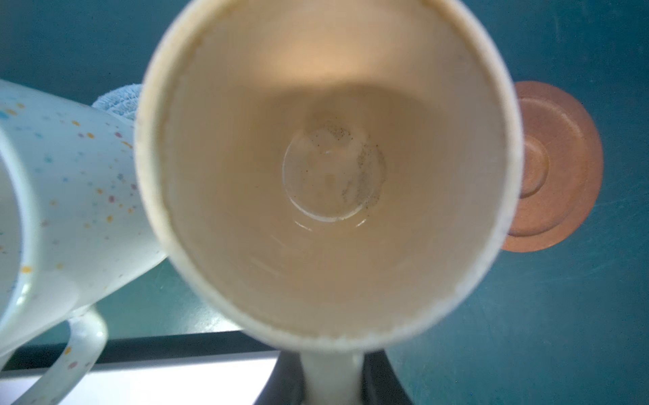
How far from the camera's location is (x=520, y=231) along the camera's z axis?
15.8 centimetres

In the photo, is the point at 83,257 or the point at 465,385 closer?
the point at 83,257

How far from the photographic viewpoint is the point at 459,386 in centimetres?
17.0

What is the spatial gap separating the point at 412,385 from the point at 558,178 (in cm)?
17.3

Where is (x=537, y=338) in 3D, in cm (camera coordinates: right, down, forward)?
(15.8, 10.6, 17.0)

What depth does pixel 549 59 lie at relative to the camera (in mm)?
163

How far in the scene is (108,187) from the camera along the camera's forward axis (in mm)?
78

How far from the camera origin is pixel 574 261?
0.554 feet

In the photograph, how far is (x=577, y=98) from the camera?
0.17 m

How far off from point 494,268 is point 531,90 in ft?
0.39

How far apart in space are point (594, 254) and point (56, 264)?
0.30 meters

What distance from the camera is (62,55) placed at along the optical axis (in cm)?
15.6

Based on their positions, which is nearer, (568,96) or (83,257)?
(83,257)

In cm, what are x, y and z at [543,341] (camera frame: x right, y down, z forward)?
(16.2, 10.8, 17.0)

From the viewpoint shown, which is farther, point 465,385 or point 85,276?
point 465,385

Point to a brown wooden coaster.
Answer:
[554,168]

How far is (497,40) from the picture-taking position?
0.532ft
